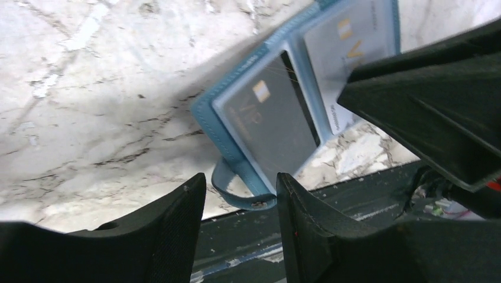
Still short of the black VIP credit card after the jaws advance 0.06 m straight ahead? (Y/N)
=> N.
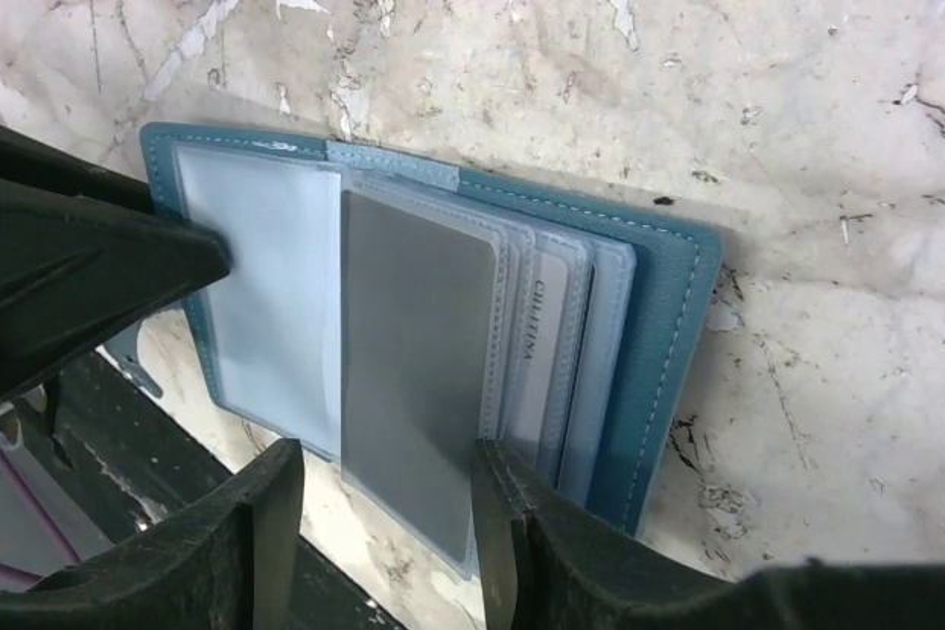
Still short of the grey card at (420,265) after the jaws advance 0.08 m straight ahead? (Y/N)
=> N.
